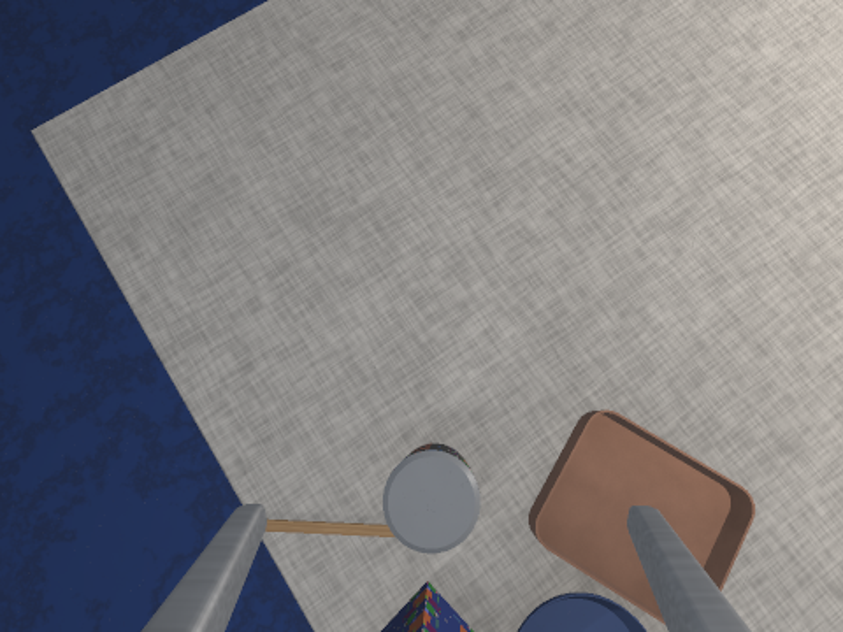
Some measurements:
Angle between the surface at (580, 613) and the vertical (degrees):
90°
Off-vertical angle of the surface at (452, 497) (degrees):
90°
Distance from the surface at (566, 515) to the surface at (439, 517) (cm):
16.5 centimetres
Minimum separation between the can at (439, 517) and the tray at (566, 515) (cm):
5.6 centimetres
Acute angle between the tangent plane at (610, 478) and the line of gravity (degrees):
90°
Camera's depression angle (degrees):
78°
